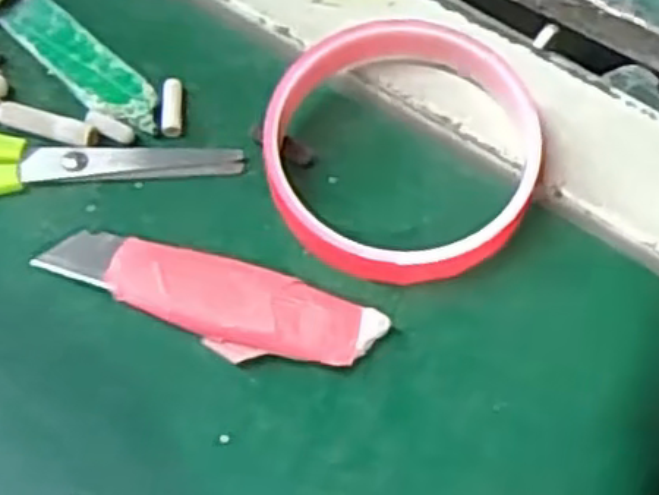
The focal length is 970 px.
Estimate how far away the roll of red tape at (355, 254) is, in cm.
30.5
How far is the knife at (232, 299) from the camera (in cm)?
28.4
